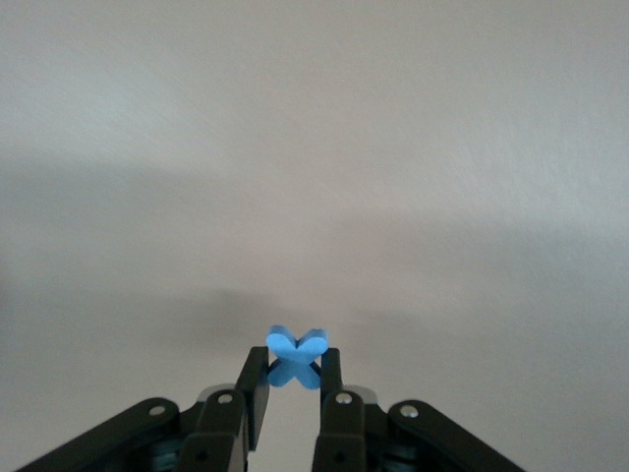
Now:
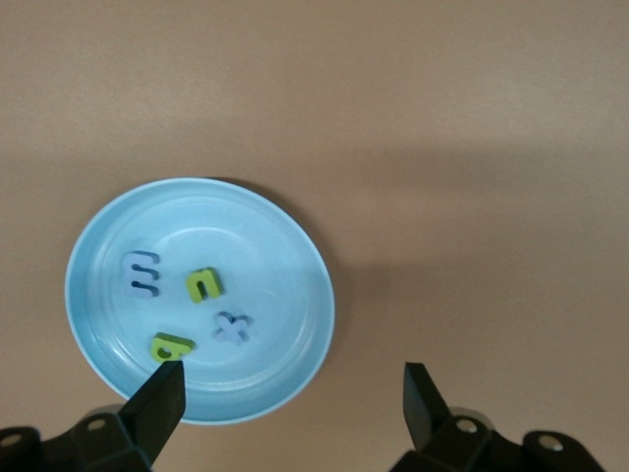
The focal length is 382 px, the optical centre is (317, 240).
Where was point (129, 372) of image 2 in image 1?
out of view
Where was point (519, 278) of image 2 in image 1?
[190, 325]
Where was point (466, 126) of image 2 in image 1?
[108, 100]
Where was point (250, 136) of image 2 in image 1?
out of view
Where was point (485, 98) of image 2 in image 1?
[133, 66]
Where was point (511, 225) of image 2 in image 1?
[175, 247]
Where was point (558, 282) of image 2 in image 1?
[247, 339]
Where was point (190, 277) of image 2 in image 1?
out of view
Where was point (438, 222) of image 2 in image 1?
[74, 228]
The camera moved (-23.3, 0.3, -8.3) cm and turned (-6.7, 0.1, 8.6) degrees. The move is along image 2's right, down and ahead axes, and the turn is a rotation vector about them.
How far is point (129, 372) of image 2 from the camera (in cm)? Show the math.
In image 1: out of view, so can't triangulate
Estimated depth ≈ 30.9 cm
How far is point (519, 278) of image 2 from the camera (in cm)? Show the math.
In image 1: (190, 325)
Lens distortion: small
Corrected for the turn = (190, 325) rotated by (6.7, -0.1, -8.6) degrees = (203, 297)
Disparity in x = 203 - 519 = -316 px
Pixels from centre = 203 - 317 = -114 px
Depth = (focal length * move right - pixels from centre * move ahead) / disparity = (382 * (-23.3) - (-114) * (-8.3)) / (-316) = (-8900.6 - 946.2) / (-316) = -9846.8 / (-316) = 31.2 cm
